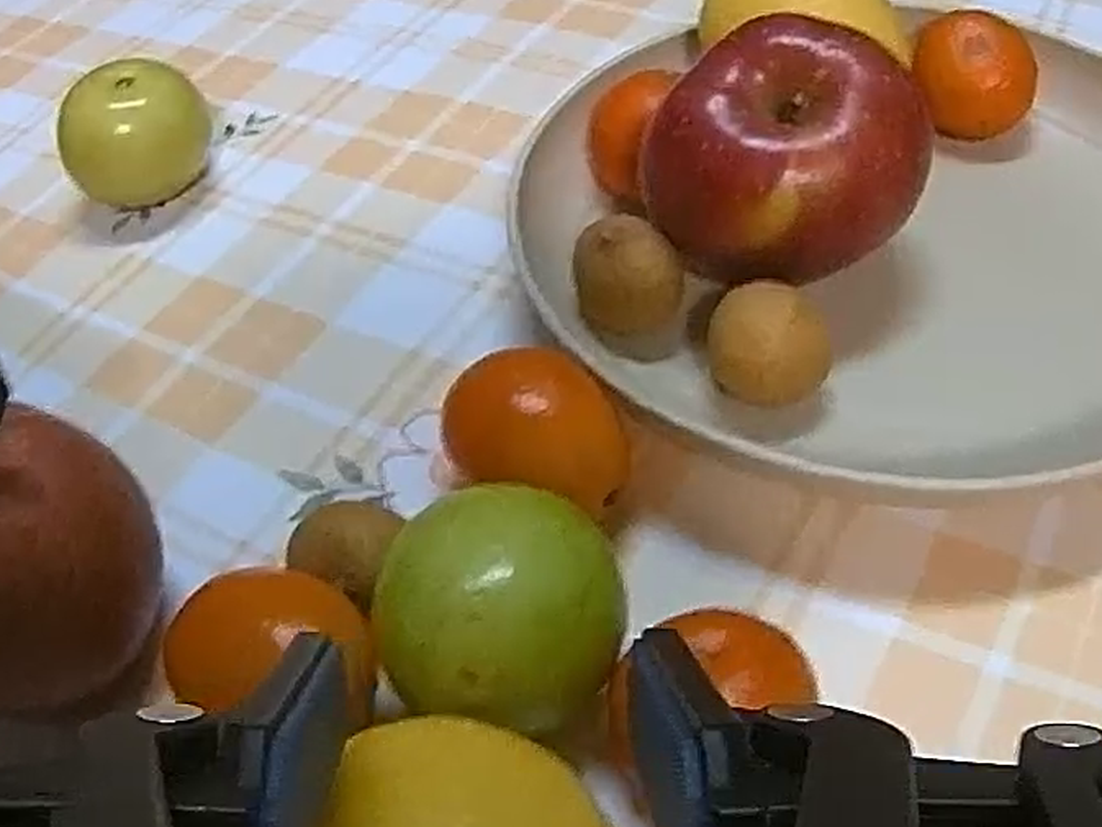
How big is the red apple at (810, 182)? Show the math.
True size ≈ 5.9 cm
Edge pixels: (701, 58), (872, 252)
Size in pixels = √((872 - 701)² + (252 - 58)²) = 259 px
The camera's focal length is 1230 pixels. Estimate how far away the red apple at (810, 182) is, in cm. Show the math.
Depth = focal length · true size / size in pixels = 1230 · 5.9 / 259 = 28.0 cm
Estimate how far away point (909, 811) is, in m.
0.08
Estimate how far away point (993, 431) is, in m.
0.26
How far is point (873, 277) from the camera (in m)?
0.30
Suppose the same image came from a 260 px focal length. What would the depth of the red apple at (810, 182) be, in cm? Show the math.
Depth = focal length · true size / size in pixels = 260 · 5.9 / 259 = 5.9 cm
